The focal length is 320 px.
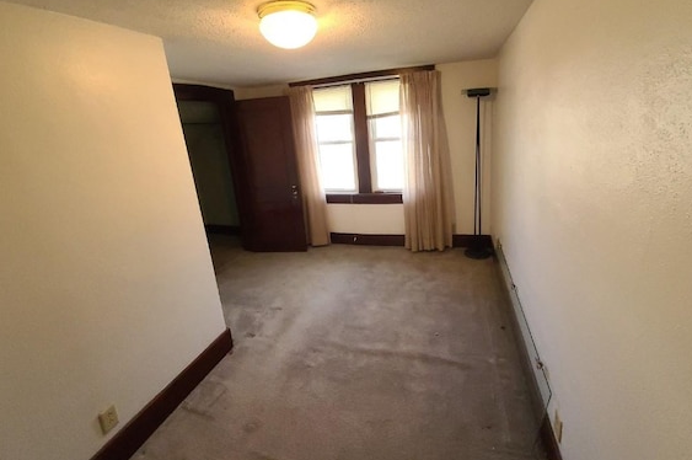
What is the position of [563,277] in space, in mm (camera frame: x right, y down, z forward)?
(952, 204, 1343)

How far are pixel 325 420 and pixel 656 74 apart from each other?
203 cm

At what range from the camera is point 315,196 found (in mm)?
4302

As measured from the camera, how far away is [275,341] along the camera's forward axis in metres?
2.61

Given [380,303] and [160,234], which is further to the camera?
[380,303]

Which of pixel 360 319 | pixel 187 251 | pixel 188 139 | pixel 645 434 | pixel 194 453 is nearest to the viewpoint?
pixel 645 434

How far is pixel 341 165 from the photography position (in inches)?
167

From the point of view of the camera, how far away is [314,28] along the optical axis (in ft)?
5.33

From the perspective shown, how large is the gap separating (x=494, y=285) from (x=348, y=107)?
2.67 meters

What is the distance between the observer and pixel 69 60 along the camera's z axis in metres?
1.53

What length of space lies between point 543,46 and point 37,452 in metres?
2.95

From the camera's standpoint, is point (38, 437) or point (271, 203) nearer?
point (38, 437)

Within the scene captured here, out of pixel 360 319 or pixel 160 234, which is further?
pixel 360 319

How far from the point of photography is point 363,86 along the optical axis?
12.3 feet

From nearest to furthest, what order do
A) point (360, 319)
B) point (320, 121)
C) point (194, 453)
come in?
point (194, 453)
point (360, 319)
point (320, 121)

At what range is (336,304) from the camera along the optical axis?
10.0ft

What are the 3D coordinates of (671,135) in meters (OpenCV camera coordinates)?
(0.69, -0.20, 0.62)

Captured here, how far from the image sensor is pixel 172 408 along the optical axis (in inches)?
80.8

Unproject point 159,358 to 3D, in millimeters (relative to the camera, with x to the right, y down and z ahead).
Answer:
(-1101, 759, 2001)

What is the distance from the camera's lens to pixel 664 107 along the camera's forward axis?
65 centimetres

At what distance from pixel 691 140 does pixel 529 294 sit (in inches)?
66.2

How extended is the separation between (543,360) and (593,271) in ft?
2.88

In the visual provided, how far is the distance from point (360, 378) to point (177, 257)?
1.42 meters
